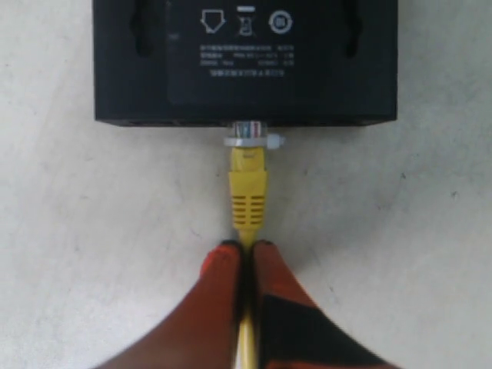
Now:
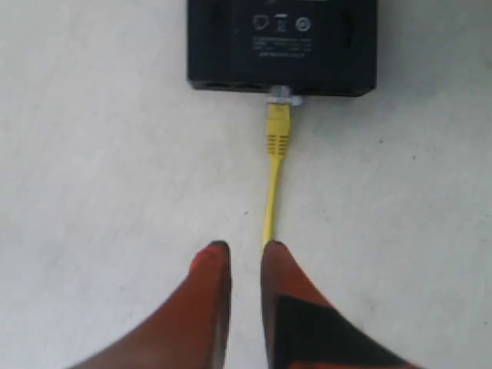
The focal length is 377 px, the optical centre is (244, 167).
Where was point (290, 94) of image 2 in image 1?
[265, 130]
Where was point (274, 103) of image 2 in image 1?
[239, 147]
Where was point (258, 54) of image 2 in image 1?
[210, 74]
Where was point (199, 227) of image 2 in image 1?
hidden
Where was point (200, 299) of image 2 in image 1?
on the gripper
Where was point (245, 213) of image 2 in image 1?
hidden
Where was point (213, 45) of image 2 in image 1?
[134, 63]
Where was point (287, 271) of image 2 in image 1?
on the gripper
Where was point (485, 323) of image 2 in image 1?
out of view
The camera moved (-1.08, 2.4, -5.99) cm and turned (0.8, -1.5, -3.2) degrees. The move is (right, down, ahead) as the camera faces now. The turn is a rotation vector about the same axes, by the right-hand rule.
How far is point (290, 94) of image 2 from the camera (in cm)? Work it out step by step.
Same point in image 1: (265, 130)
Lens distortion: small
Corrected for the turn = (265, 130) rotated by (-0.8, 1.5, 3.2) degrees = (277, 137)
Shift in y = 137 - 94 = 43 px
Pixels from centre = 137 - 167 = -30 px
Depth = (focal length * move down - pixels from centre * move ahead) / shift = (377 * 2.4 - (-30) * (-5.99)) / 43 = (904.8 - 179.7) / 43 = 725.1 / 43 = 16.9 cm
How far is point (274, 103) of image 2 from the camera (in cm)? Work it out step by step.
Same point in image 1: (239, 147)
Lens distortion: small
Corrected for the turn = (239, 147) rotated by (-0.8, 1.5, 3.2) degrees = (250, 152)
Shift in y = 152 - 103 = 49 px
Pixels from centre = 152 - 167 = -15 px
Depth = (focal length * move down - pixels from centre * move ahead) / shift = (377 * 2.4 - (-15) * (-5.99)) / 49 = (904.8 - 89.85) / 49 = 814.95 / 49 = 16.6 cm
